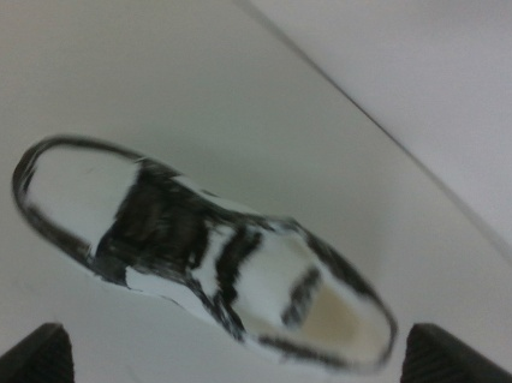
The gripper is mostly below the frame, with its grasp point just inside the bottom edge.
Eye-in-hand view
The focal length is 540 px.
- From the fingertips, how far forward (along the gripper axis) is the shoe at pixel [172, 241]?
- 0.08 meters
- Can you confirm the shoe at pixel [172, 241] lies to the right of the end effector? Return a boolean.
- false
